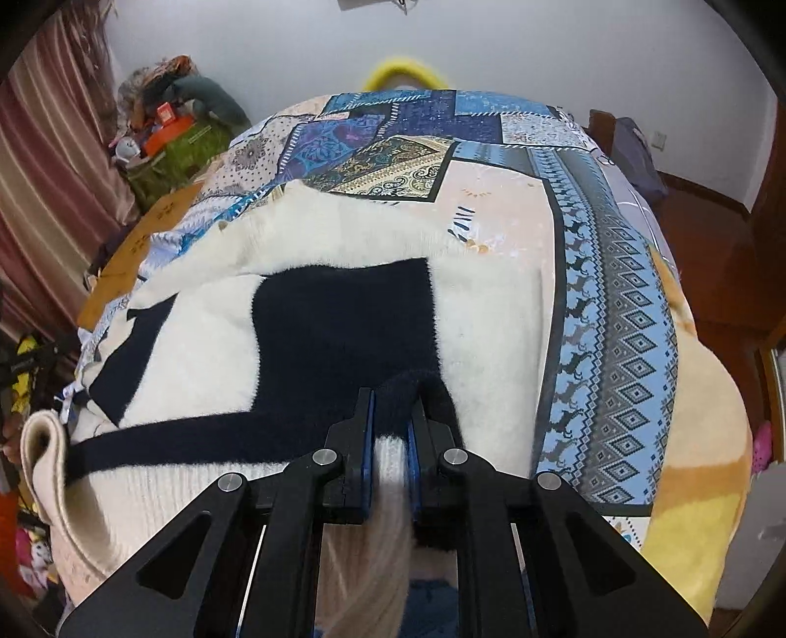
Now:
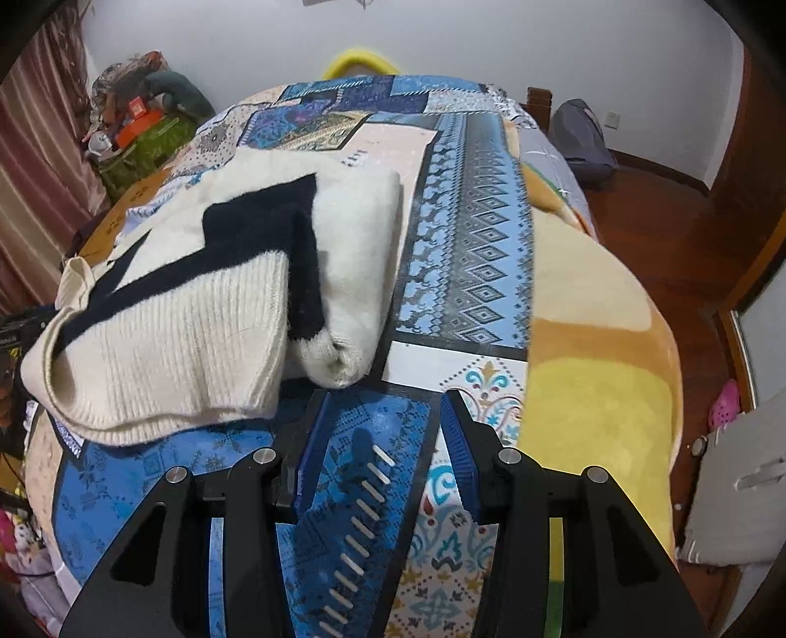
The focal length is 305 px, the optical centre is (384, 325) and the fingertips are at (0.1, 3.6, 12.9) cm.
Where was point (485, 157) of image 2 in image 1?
[620, 239]
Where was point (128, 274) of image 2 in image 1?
[149, 378]
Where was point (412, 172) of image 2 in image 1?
[547, 262]
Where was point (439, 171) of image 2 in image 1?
[578, 262]
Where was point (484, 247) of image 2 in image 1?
[631, 385]
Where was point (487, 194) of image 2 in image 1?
[634, 304]
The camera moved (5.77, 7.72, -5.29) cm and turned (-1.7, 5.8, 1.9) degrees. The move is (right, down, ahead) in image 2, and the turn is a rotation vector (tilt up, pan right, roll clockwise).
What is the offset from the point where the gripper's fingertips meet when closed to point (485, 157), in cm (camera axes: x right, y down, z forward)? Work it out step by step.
Same point in image 1: (620, 239)
Lens distortion: too large to triangulate
Estimated depth ≈ 22.8 cm
Right of the camera ≈ 9.0 cm
Down from the camera ≈ -14.9 cm
From the fingertips = (right, down, depth) - fingertips = (9.0, -14.9, 22.8) - (0.1, 3.6, 12.9) = (8.9, -18.5, 9.9) cm
Between the fingers? no
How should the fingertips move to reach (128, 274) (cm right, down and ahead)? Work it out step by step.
Same point in image 1: (149, 378)
Lens distortion: too large to triangulate
Estimated depth ≈ 19.8 cm
Right of the camera ≈ -22.8 cm
Down from the camera ≈ -4.6 cm
From the fingertips = (right, down, depth) - fingertips = (-22.8, -4.6, 19.8) - (0.1, 3.6, 12.9) = (-22.9, -8.2, 6.9) cm
Between the fingers? no
